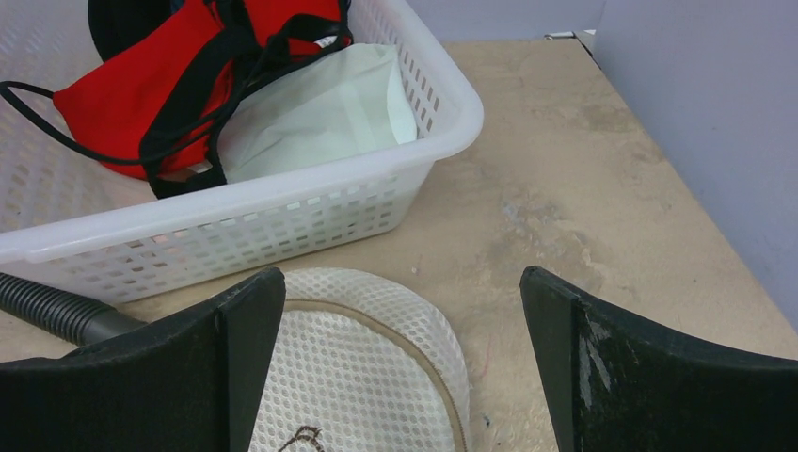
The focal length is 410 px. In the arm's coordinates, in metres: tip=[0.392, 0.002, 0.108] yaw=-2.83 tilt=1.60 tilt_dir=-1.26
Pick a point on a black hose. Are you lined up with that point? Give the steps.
Black hose: pixel (75, 317)
Spot straight below the gripper: (402, 338)
Offset right in the picture ≈ -0.174 m
Offset up in the picture ≈ 0.020 m
Picture right, in the arm's axes = (cos(yaw), sin(yaw)) = (cos(-2.83), sin(-2.83)) = (-0.952, -0.307)
Picture up, in the arm's axes = (-sin(yaw), cos(yaw)) = (0.307, -0.952)
Move = offset right * picture right + offset up * picture up = -0.174 * (-0.952, -0.307) + 0.020 * (0.307, -0.952) = (0.172, 0.034) m
Target = tip + move = (0.392, 0.002) + (0.172, 0.034) = (0.564, 0.036) m
Length of the move = sqrt(0.172^2 + 0.034^2) = 0.175 m
Lined up (within 0.02 m)? 0.175 >= 0.02, so no
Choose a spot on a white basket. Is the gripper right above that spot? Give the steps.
White basket: pixel (115, 259)
Spot straight below the gripper: (402, 338)
Offset right in the picture ≈ -0.133 m
Offset up in the picture ≈ 0.027 m
Picture right, in the arm's axes = (cos(yaw), sin(yaw)) = (cos(-2.83), sin(-2.83)) = (-0.952, -0.307)
Picture up, in the arm's axes = (-sin(yaw), cos(yaw)) = (0.307, -0.952)
Move = offset right * picture right + offset up * picture up = -0.133 * (-0.952, -0.307) + 0.027 * (0.307, -0.952) = (0.135, 0.015) m
Target = tip + move = (0.392, 0.002) + (0.135, 0.015) = (0.527, 0.017) m
Length of the move = sqrt(0.135^2 + 0.015^2) = 0.136 m
Lined up (within 0.02 m)? 0.136 >= 0.02, so no
